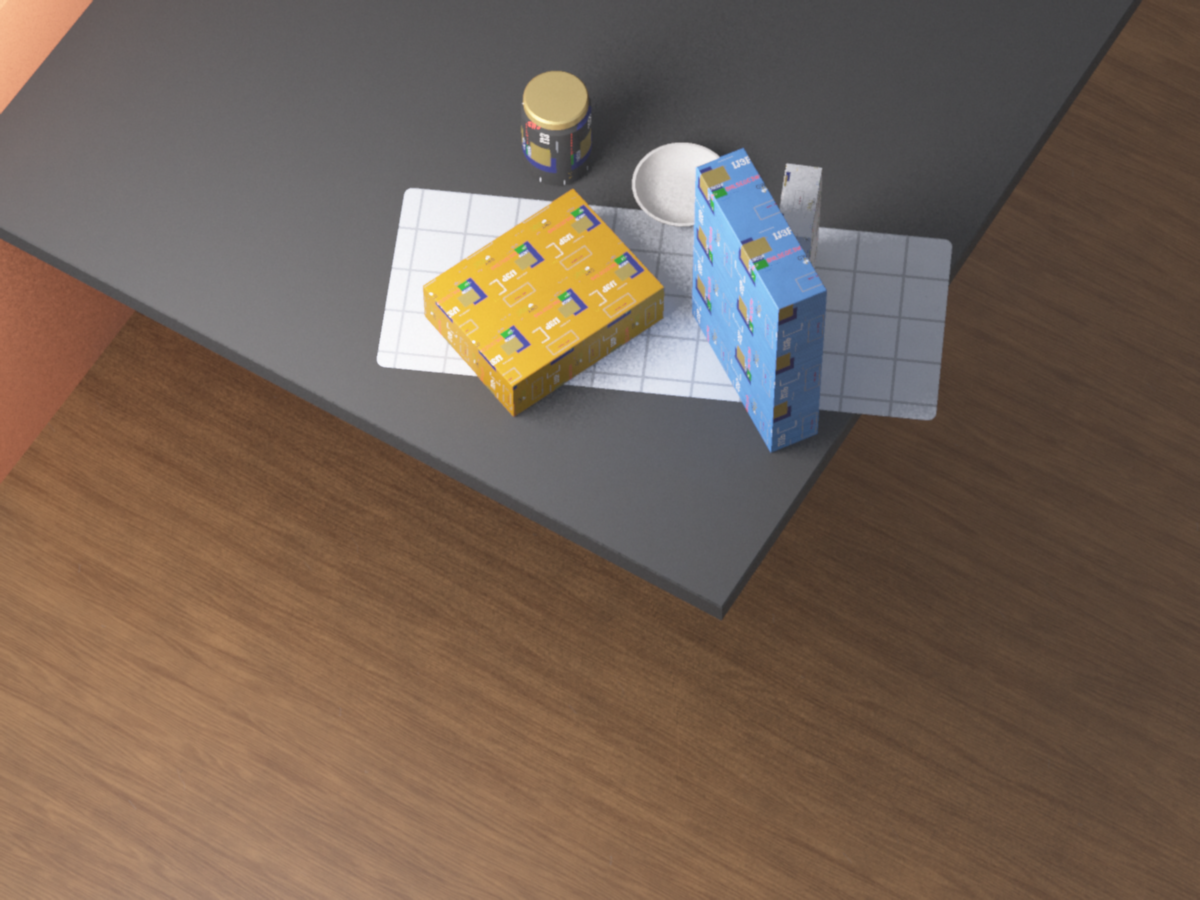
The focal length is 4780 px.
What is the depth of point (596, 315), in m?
5.194
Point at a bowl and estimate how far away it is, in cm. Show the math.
Position in the image: (670, 182)
Opposite edges: (656, 219), (685, 143)
Span in pixels = sqrt((685 - 656)^2 + (219 - 143)^2) = 81 px
True span ≈ 9.6 cm
Distance = focal length * true span / span in pixels = 4780 * 9.6 / 81 = 566.5 cm
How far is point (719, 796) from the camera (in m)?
5.692
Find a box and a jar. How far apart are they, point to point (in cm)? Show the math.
Box: pixel (758, 299), depth ≈ 498.8 cm
Jar: pixel (556, 128), depth ≈ 526.2 cm
Difference across the image ≈ 29.0 cm
Depth difference = 526.2 - 498.8 = 27.4 cm
Straight-line distance = sqrt(difference across the image^2 + depth difference^2) = sqrt(29.0^2 + 27.4^2) = 39.9 cm
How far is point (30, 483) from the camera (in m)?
5.915
